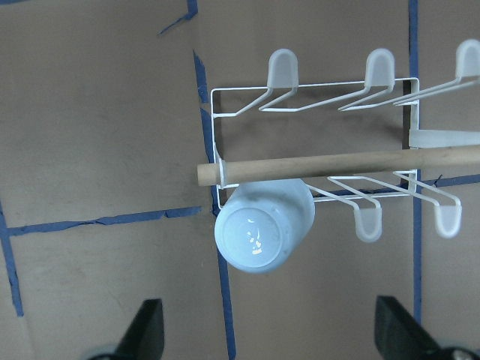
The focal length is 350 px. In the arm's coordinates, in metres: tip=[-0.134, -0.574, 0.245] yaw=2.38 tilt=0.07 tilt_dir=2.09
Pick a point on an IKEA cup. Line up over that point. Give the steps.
IKEA cup: pixel (265, 217)
Where the gripper would land: (254, 261)
Error right in the image ≈ 0.008 m
Error up in the image ≈ 0.027 m
Image right, in the arm's axes = (cos(yaw), sin(yaw)) = (cos(2.38), sin(2.38)) = (-0.724, 0.690)
Image up, in the arm's axes = (-sin(yaw), cos(yaw)) = (-0.690, -0.724)
Move = error right * image right + error up * image up = 0.008 * (-0.724, 0.690) + 0.027 * (-0.690, -0.724) = (-0.024, -0.014) m
New position = tip + move = (-0.134, -0.574) + (-0.024, -0.014) = (-0.158, -0.588) m
Length of the move = sqrt((-0.024)^2 + (-0.014)^2) = 0.028 m
Lined up to begin with (within 0.02 m)? 0.028 >= 0.02, so no
